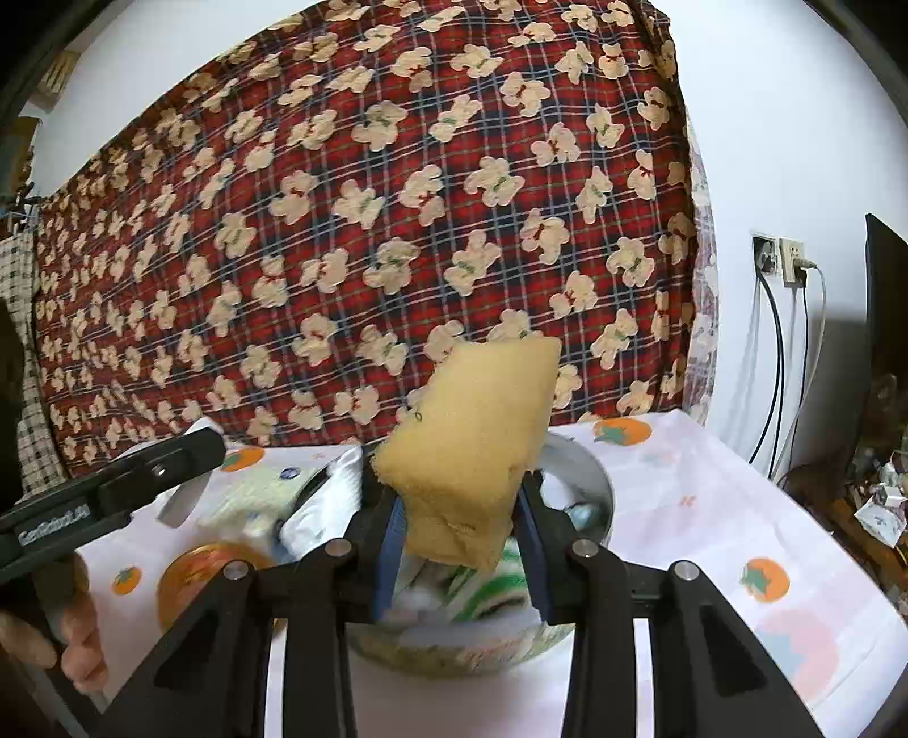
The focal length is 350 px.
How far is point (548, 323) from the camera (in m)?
0.467
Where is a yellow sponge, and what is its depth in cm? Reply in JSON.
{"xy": [458, 460], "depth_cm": 9.6}
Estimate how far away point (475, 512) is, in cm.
9.3
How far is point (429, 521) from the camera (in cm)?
10.2
